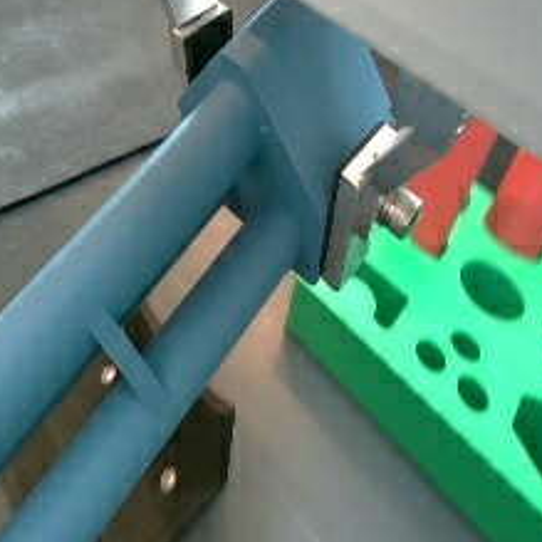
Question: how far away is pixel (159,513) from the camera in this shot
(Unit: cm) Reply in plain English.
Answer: 23.7 centimeters from the camera.

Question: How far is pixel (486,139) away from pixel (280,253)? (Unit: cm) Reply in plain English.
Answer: Best guess: 22.1 centimeters.

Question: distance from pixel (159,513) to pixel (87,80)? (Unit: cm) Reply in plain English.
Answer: That's roughly 34.6 centimeters.

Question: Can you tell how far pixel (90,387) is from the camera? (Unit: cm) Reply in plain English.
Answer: 27.3 centimeters.

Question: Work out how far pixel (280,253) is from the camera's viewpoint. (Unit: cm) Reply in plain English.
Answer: 13.4 centimeters or so.

